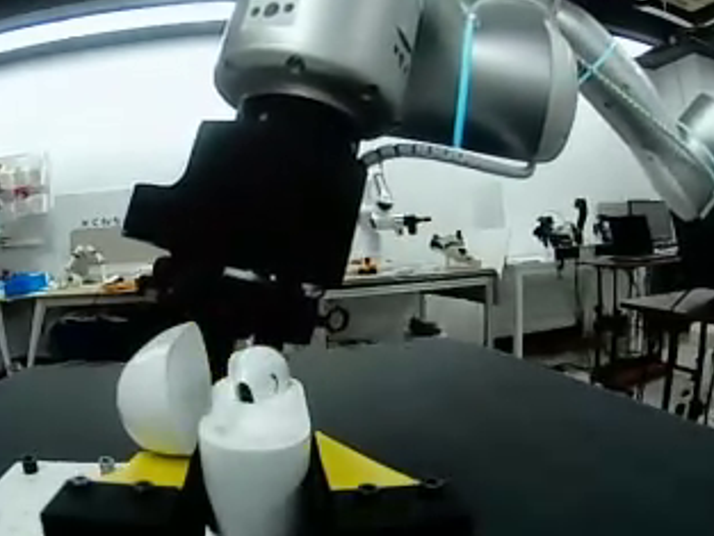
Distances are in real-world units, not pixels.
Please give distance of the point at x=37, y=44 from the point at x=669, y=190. 361 cm.
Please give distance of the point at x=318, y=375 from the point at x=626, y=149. 412 cm.
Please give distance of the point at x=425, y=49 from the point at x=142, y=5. 295 cm.
